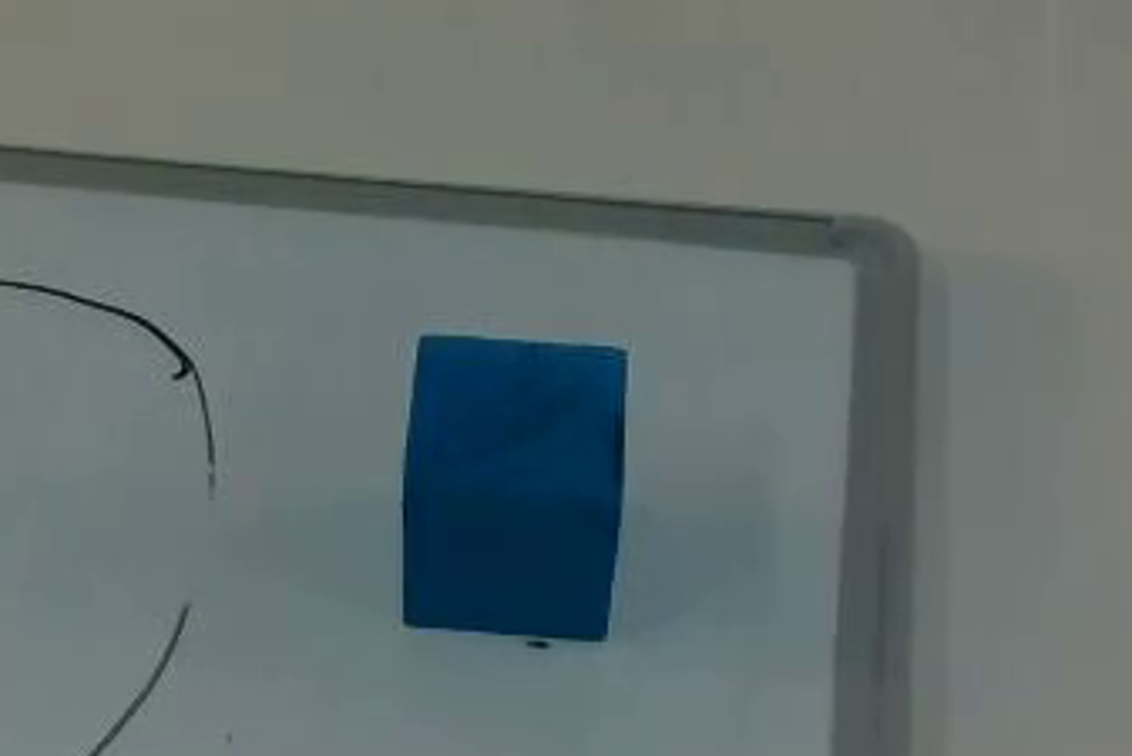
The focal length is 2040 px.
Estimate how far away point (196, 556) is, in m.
0.50
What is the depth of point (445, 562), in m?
0.47
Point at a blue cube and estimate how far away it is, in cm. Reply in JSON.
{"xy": [515, 431], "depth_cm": 45.4}
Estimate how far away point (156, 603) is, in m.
0.49
